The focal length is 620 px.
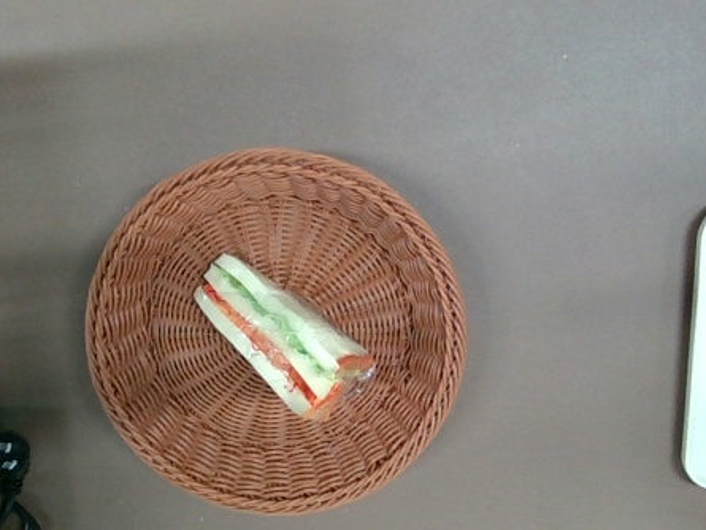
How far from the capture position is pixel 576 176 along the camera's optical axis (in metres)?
0.514

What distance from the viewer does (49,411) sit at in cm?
52.4

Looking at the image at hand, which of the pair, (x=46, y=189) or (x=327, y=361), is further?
(x=46, y=189)

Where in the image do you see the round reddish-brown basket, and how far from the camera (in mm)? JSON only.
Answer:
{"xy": [140, 338], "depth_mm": 498}

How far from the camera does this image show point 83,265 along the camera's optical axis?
50.7 cm

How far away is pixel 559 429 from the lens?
0.548 metres

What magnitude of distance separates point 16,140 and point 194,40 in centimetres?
16.4

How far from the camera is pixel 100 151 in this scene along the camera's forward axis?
1.621 feet

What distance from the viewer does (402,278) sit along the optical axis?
507 mm

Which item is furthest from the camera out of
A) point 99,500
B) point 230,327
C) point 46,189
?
point 99,500

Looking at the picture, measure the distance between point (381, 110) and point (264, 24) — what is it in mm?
112

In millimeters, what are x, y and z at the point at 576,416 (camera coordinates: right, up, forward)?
(199, -135, 547)

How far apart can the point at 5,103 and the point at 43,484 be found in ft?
1.083

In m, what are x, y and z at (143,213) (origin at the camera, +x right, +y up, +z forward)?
(-0.153, 0.037, 0.448)

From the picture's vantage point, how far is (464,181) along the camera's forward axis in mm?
511

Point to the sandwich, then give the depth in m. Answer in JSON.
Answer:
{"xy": [284, 335], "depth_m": 0.443}

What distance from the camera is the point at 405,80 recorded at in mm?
497

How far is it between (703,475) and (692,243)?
0.213 meters

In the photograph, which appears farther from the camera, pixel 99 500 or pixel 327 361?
pixel 99 500
